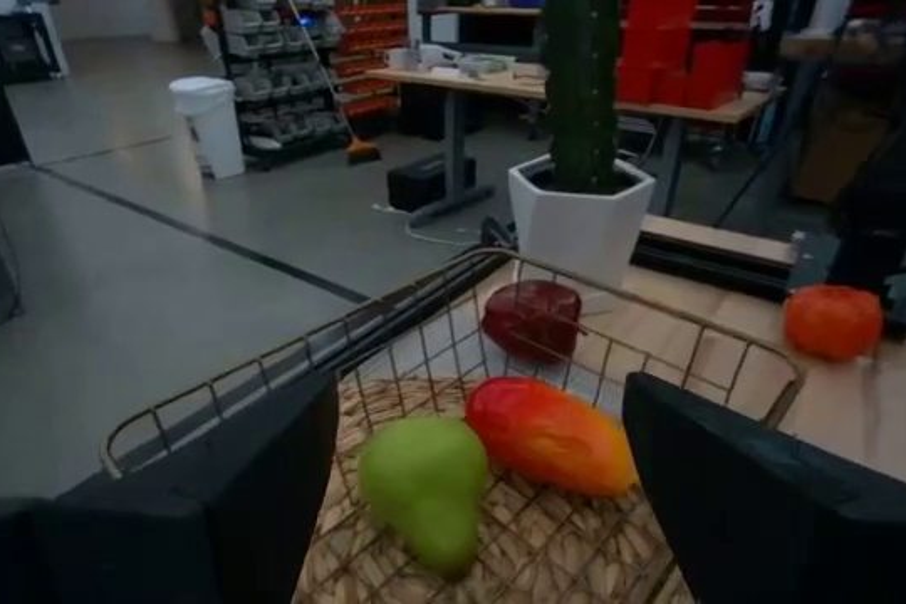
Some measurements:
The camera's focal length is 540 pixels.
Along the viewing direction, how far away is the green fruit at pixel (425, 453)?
About 30.9 cm.
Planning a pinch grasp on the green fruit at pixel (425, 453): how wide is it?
About 7.0 cm.
